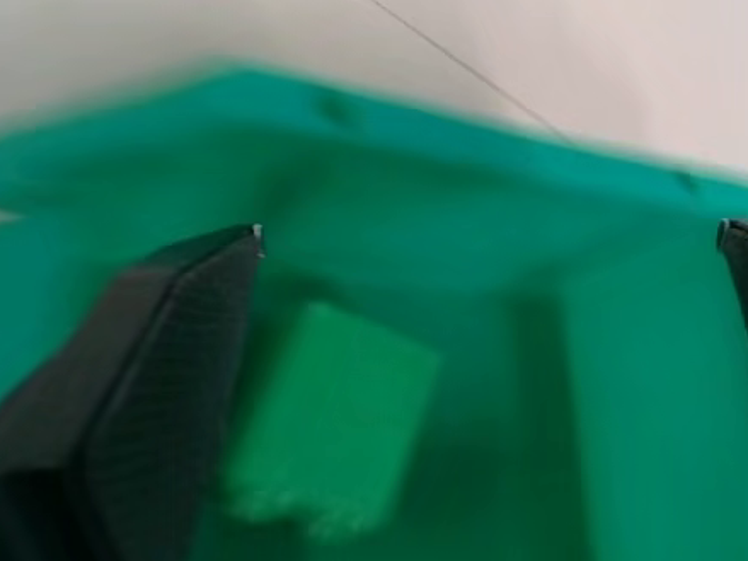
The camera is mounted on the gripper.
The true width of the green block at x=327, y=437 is 4.2 centimetres.
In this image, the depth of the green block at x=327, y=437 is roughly 15.6 centimetres.
